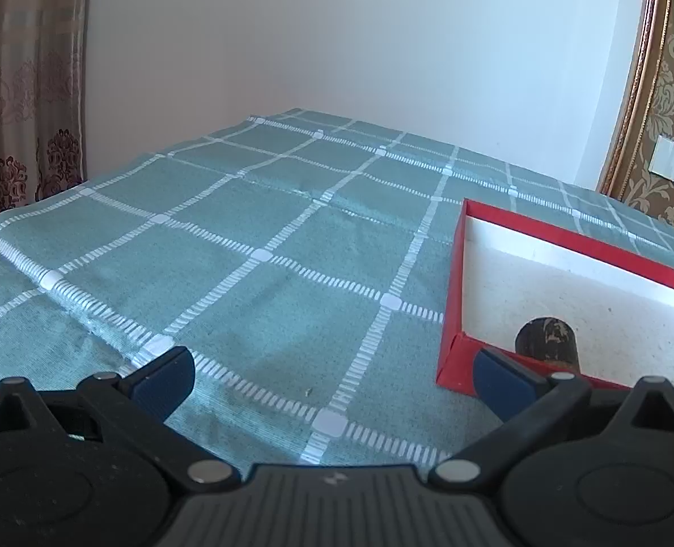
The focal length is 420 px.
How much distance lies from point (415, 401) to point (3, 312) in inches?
8.70

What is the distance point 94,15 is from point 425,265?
0.948 meters

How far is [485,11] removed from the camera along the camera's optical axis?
70.2cm

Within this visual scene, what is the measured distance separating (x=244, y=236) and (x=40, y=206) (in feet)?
0.579

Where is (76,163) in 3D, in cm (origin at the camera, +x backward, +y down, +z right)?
(-88.7, -26.5, -65.0)

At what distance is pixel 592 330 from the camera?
0.256 metres

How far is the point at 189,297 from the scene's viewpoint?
226 millimetres

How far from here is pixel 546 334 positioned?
0.191 meters

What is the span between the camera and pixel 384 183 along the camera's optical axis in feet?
1.434

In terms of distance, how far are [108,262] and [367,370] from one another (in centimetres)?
16.9

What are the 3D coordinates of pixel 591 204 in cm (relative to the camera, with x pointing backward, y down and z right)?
(-53.8, -9.6, 37.6)

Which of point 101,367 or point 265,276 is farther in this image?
point 265,276

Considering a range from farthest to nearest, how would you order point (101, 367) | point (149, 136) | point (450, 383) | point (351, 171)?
point (149, 136) → point (351, 171) → point (450, 383) → point (101, 367)

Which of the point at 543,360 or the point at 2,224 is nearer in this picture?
the point at 543,360

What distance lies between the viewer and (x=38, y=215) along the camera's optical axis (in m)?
0.266

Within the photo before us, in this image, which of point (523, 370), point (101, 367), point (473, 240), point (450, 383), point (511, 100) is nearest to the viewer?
point (523, 370)

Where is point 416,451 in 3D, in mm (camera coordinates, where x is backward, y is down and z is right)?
(-166, 76, 34)

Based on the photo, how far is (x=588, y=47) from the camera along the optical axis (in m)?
0.710

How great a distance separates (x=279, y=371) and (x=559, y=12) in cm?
91.7

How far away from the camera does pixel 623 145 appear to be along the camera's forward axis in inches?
28.27

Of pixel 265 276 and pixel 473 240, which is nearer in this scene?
pixel 265 276

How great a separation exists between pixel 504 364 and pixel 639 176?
927 mm

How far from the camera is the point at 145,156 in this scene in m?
0.395
